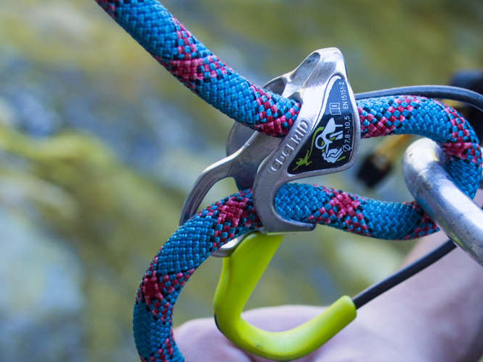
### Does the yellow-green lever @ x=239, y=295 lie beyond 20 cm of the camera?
yes

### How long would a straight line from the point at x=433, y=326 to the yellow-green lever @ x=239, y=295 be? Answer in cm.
12.5 cm

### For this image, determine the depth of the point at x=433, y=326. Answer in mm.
524 mm

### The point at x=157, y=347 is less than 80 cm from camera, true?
yes

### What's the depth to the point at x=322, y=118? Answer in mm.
389 mm

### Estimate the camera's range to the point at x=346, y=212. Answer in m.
0.417 m

